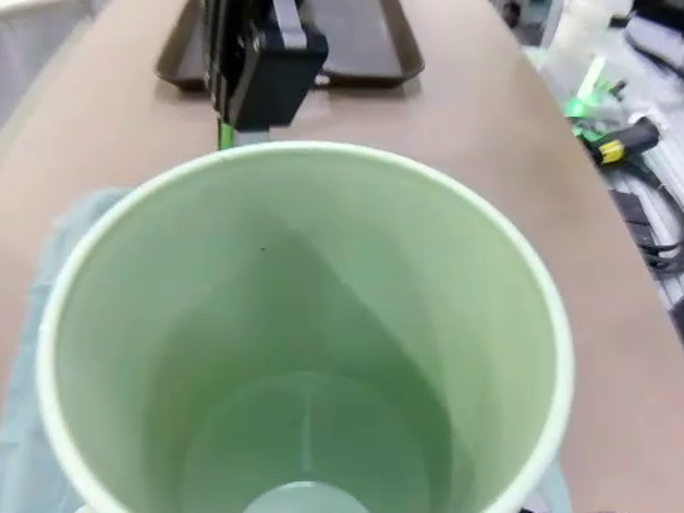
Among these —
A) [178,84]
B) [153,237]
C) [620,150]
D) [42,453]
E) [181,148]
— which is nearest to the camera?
[153,237]

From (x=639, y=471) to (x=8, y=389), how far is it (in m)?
0.417

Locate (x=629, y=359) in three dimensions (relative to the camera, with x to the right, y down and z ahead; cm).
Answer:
(20.7, 7.1, 34.8)

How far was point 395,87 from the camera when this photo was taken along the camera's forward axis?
561 millimetres

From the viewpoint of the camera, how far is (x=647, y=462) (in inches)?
11.59

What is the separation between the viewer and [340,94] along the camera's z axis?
21.81 inches

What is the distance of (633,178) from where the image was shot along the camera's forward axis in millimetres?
731

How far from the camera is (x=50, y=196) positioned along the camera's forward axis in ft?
1.436

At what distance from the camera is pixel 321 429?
0.174m

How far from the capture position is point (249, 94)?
20.9cm

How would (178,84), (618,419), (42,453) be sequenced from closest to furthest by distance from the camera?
1. (42,453)
2. (618,419)
3. (178,84)

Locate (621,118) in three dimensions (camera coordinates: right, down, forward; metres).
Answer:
(0.467, -0.238, 0.812)

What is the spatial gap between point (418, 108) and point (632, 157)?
42.3cm

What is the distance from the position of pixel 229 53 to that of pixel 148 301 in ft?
0.479

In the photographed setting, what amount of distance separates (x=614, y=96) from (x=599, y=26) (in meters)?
0.124

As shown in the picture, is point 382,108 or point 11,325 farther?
point 382,108

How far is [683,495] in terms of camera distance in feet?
0.909

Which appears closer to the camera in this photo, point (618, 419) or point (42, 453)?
point (42, 453)

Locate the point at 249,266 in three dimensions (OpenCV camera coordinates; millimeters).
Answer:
(-23, 2, 133)

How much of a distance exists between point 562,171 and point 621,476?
0.982 ft

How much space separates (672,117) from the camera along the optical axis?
881 millimetres

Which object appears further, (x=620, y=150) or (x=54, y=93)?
(x=620, y=150)

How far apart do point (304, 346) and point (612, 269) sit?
1.125 feet
